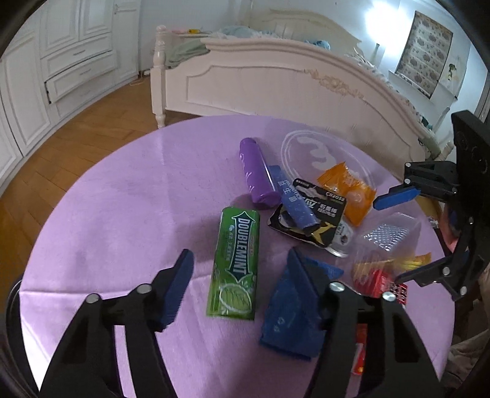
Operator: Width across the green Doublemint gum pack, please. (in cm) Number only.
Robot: 2.9
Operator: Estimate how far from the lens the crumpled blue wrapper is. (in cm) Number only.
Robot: 10.4
